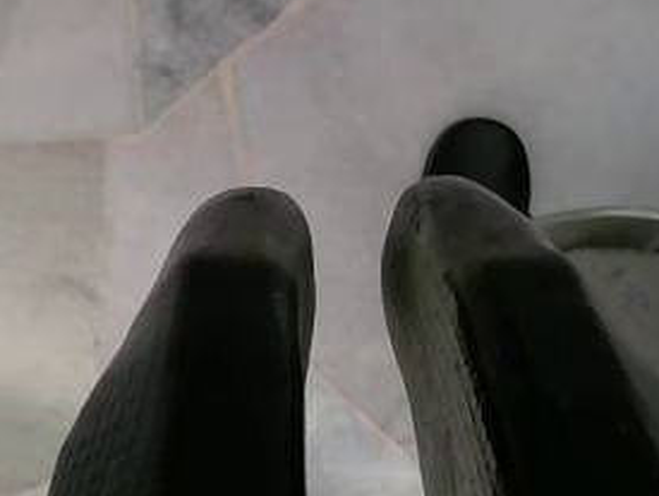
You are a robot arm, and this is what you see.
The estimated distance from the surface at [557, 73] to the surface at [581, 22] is 4 cm.
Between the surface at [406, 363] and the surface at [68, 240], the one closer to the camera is the surface at [406, 363].
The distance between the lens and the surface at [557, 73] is 65 cm.
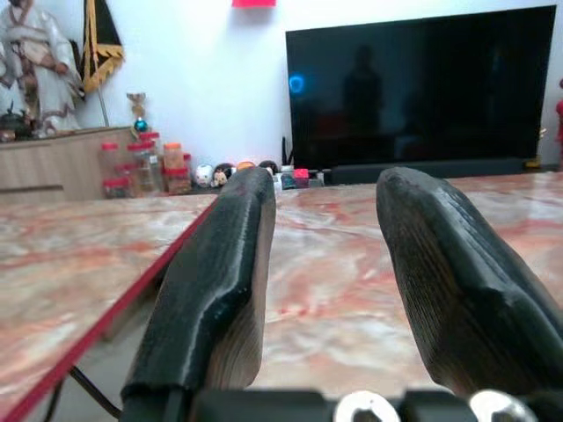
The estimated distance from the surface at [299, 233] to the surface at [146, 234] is 33 cm.
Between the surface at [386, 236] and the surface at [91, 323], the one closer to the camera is the surface at [386, 236].
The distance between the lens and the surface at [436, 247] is 6 cm.
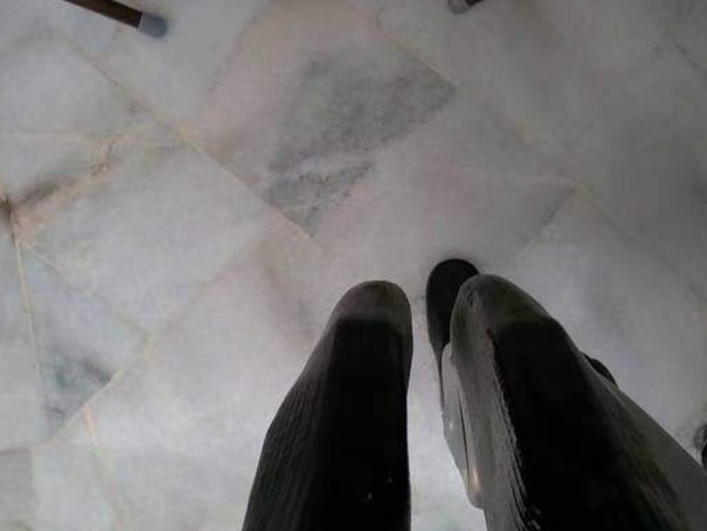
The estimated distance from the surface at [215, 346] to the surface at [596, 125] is 54 cm.
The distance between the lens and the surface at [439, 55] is 65 cm.
